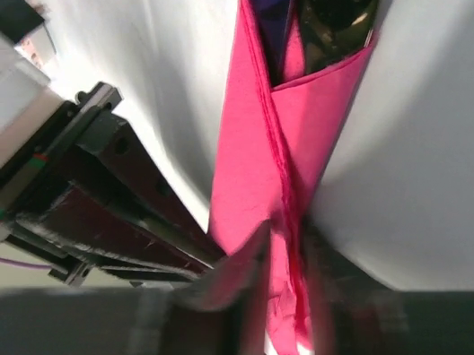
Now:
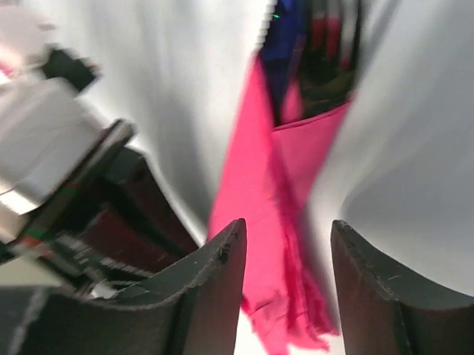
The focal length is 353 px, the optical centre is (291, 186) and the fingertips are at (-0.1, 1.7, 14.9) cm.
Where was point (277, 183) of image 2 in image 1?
[279, 159]
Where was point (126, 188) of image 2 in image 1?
[103, 161]
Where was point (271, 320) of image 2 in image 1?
[279, 317]
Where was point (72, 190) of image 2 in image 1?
[40, 162]
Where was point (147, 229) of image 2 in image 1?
[135, 209]
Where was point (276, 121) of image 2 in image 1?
[274, 79]
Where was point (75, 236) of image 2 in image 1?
[35, 219]
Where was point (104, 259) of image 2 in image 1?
[78, 245]
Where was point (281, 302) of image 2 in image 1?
[289, 298]
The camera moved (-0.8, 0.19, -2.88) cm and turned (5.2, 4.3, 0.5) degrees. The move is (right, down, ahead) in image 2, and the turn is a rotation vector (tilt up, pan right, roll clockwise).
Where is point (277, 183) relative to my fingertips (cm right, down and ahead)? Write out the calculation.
Match in image 1: (279, 159)
Lens distortion: small
Corrected for the turn = (279, 159) rotated by (-5.2, -4.3, -0.5) degrees = (252, 191)
Disparity in x = 252 − 277 = -25 px
Pixels from centre = 252 − 291 = -39 px
Depth = (focal length × move right − pixels from centre × move ahead) / disparity = (353 × (-0.8) − (-39) × (-2.88)) / (-25) = (-282.4 − 112.32) / (-25) = -394.72 / (-25) = 15.8 cm
Right of the camera = (x − centre x) × depth / focal length = (277 − 291) × 15.8 / 353 = -0.6 cm
Down from the camera = (y − centre y) × depth / focal length = (183 − 186) × 15.8 / 353 = -0.1 cm
From the fingertips = (right, down, depth) − fingertips = (-0.6, -0.1, 15.8) − (-0.1, 1.7, 14.9) = (-0.5, -1.8, 0.9) cm
Is that point where the fingertips would close? no
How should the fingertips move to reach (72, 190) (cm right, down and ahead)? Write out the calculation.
Match in image 1: (40, 162)
Lens distortion: small
Corrected for the turn = (40, 162) rotated by (-5.2, -4.3, -0.5) degrees = (-2, 196)
Disparity in x = -2 − 72 = -74 px
Pixels from centre = -2 − 291 = -293 px
Depth = (focal length × move right − pixels from centre × move ahead) / disparity = (353 × (-0.8) − (-293) × (-2.88)) / (-74) = (-282.4 − 843.84) / (-74) = -1126.24 / (-74) = 15.2 cm
Right of the camera = (x − centre x) × depth / focal length = (72 − 291) × 15.2 / 353 = -9.4 cm
Down from the camera = (y − centre y) × depth / focal length = (190 − 186) × 15.2 / 353 = 0.2 cm
From the fingertips = (right, down, depth) − fingertips = (-9.4, 0.2, 15.2) − (-0.1, 1.7, 14.9) = (-9.3, -1.5, 0.3) cm
Is that point where the fingertips would close? no
